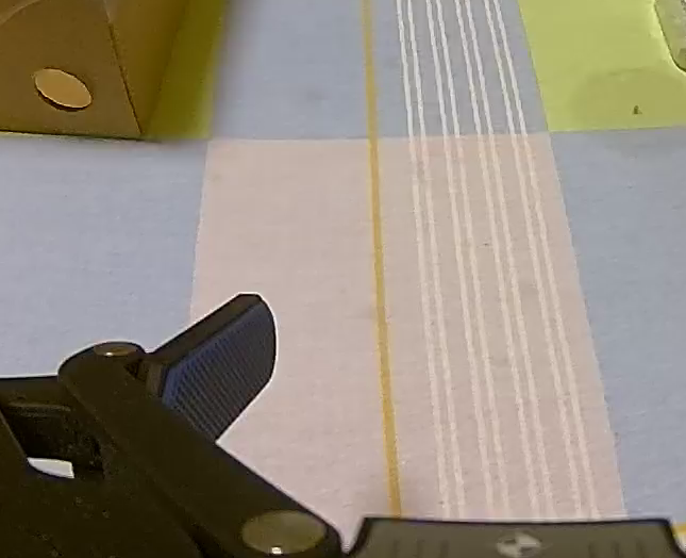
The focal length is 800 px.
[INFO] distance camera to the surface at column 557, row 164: 32.0 centimeters
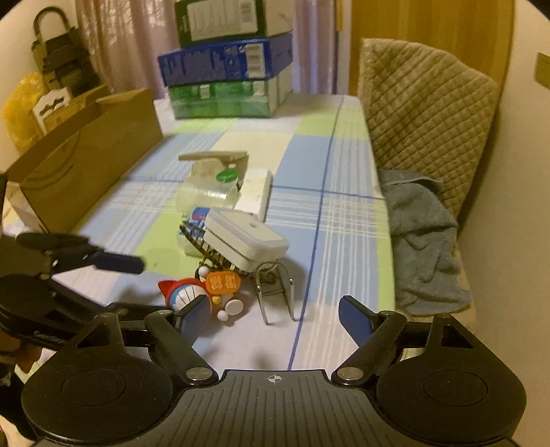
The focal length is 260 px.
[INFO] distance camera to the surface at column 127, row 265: 20.3 centimeters
